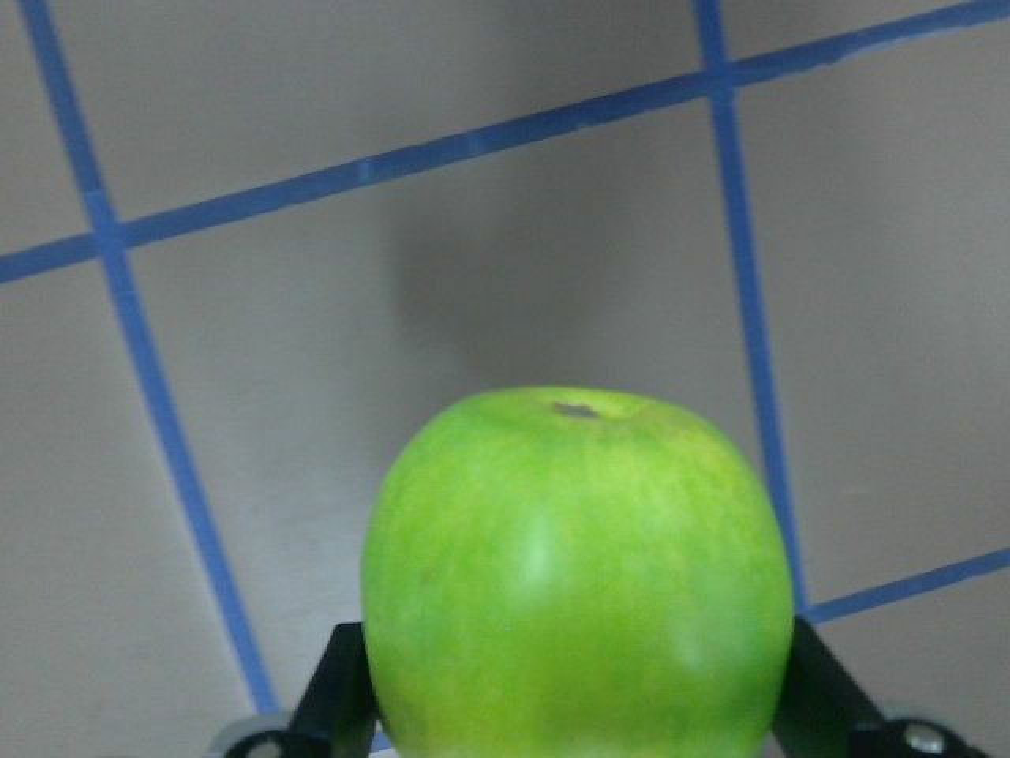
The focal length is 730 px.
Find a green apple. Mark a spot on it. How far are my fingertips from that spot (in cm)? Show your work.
Where the fingertips would meet: at (565, 643), depth ≈ 16.0 cm
Green apple: at (576, 569), depth ≈ 12.4 cm
Forward = object depth - fingertip depth = 12.4 - 16.0 = -3.6 cm
Right of the fingertips ≈ -0.1 cm
Down from the fingertips ≈ -2.6 cm
Total distance = √(forward² + right² + down²) = √((-3.6)² + (-0.1)² + (-2.6)²) = 4.4 cm
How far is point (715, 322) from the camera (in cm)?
30.8
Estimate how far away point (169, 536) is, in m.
0.30
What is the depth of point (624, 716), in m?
0.12
